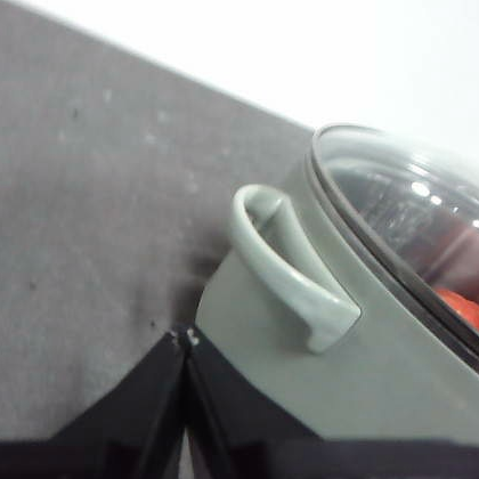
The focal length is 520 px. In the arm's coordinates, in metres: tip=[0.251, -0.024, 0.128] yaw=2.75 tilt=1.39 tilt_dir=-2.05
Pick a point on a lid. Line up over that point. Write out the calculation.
Lid: at (447, 229)
Where the gripper would land: below the picture
Offset right in the picture ~ 0.190 m
Offset up in the picture ~ 0.191 m
Picture right, in the arm's axes = (cos(yaw), sin(yaw)) = (cos(2.75), sin(2.75)) = (-0.924, 0.382)
Picture up, in the arm's axes = (-sin(yaw), cos(yaw)) = (-0.382, -0.924)
Move = offset right * picture right + offset up * picture up = 0.190 * (-0.924, 0.382) + 0.191 * (-0.382, -0.924) = (-0.249, -0.104) m
New position = tip + move = (0.251, -0.024) + (-0.249, -0.104) = (0.002, -0.128) m
Length of the move = sqrt((-0.249)**2 + (-0.104)**2) = 0.270 m
Already lined up (within 0.02 m)? 0.270 >= 0.02, so no
